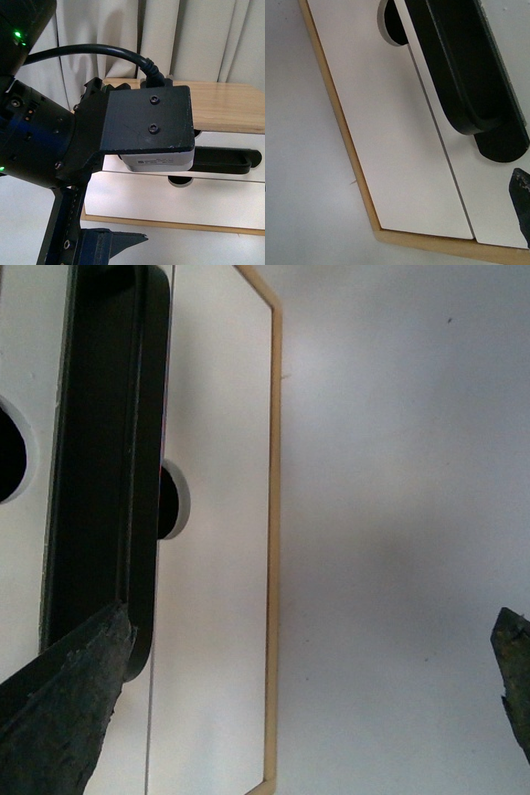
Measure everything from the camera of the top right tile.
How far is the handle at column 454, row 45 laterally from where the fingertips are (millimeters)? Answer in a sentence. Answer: Seen from the wrist camera, the handle at column 454, row 45 is offset from the fingertips by 41 millimeters to the right.
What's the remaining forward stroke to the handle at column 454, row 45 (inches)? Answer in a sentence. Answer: The approach-axis offset between the TCP and the handle at column 454, row 45 is 2.7 inches.
